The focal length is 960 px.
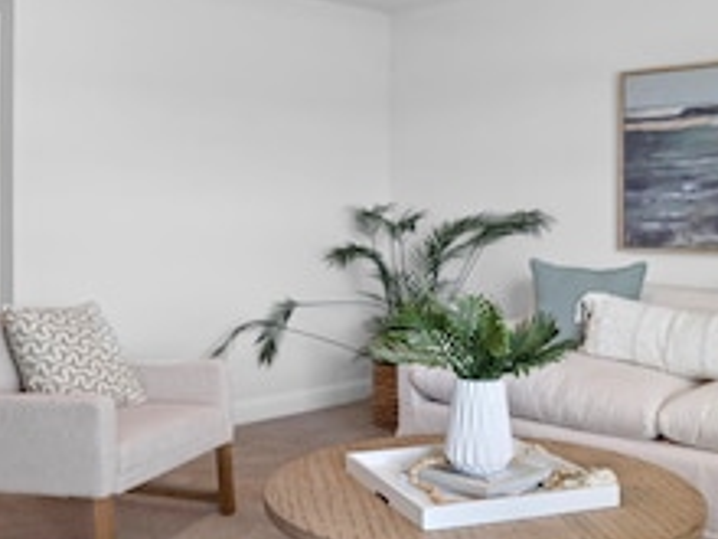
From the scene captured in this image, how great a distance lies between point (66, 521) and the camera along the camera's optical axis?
3317mm

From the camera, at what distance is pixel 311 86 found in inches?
201

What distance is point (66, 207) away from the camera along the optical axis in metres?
4.09

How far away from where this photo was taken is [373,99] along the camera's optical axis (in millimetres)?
5423

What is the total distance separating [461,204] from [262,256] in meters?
1.10

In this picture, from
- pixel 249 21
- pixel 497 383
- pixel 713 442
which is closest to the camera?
pixel 497 383

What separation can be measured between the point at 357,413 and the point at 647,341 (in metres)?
1.85

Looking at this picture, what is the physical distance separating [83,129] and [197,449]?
165 cm

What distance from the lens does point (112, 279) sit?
4277mm

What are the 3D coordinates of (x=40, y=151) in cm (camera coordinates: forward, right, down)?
(397, -132, -49)

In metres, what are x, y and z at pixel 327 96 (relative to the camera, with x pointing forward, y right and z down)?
(5.19, -0.17, -0.95)

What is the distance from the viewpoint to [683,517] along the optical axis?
2.18 m

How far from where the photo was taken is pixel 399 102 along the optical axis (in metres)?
5.44

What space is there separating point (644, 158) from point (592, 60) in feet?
1.81

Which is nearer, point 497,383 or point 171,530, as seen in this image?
point 497,383

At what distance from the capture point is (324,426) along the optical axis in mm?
4794

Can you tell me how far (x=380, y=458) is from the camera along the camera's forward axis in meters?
2.61

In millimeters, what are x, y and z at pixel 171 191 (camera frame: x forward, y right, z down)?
(4499, -882, -373)

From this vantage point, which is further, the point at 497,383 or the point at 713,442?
the point at 713,442

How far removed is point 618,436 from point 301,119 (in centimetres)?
249

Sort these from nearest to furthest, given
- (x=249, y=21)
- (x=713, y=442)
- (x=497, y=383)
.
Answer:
(x=497, y=383) → (x=713, y=442) → (x=249, y=21)

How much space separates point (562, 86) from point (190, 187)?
6.13ft

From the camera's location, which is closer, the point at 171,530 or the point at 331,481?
the point at 331,481
